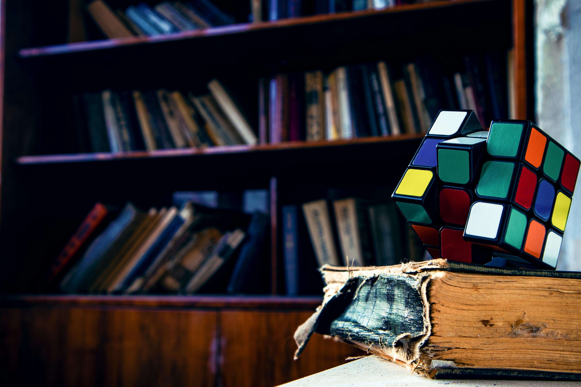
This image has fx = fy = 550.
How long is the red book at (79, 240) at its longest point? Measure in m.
0.23 meters.
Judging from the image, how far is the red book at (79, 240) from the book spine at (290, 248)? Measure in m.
0.51 meters.
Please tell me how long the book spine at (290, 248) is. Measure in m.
0.20 meters.
